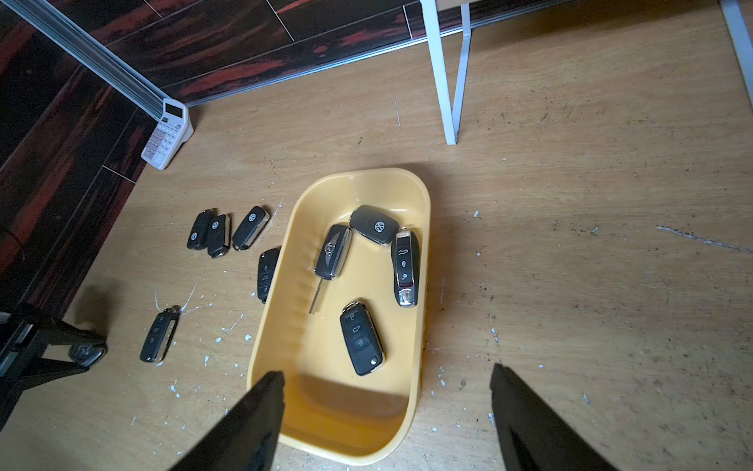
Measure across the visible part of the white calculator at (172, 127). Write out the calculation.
Real span ≈ 14.8 cm
Opposite edges: (156, 168), (182, 104)
Span in pixels = √((182 - 156)² + (168 - 104)²) = 69 px
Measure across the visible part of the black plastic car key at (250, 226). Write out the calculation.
Real span ≈ 7.2 cm
Opposite edges: (234, 249), (263, 209)
Span in pixels = √((263 - 234)² + (249 - 209)²) = 49 px
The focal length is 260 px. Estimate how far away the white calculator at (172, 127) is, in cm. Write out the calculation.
Depth = focal length · real span / span in pixels = 260 · 14.8 / 69 = 55.8 cm
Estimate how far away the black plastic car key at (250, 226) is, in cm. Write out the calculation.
Depth = focal length · real span / span in pixels = 260 · 7.2 / 49 = 38.2 cm
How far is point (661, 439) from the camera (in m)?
0.190
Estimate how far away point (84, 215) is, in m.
0.594
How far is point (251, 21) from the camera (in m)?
0.507
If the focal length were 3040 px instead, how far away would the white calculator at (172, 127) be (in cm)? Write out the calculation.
Depth = focal length · real span / span in pixels = 3040 · 14.8 / 69 = 652.1 cm
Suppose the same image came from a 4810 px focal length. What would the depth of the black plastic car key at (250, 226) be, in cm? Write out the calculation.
Depth = focal length · real span / span in pixels = 4810 · 7.2 / 49 = 706.8 cm
